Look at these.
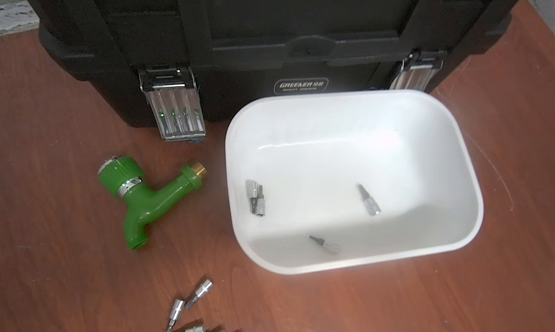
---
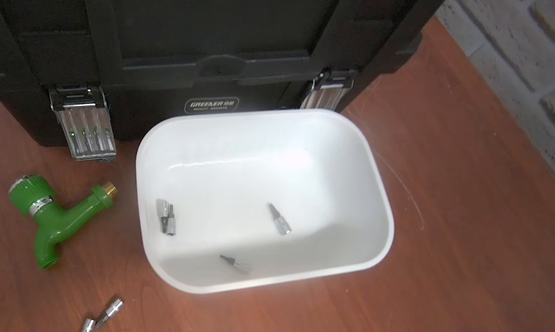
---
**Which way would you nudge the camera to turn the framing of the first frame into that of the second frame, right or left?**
right

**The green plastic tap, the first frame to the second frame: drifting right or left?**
left

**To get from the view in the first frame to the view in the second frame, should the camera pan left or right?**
right

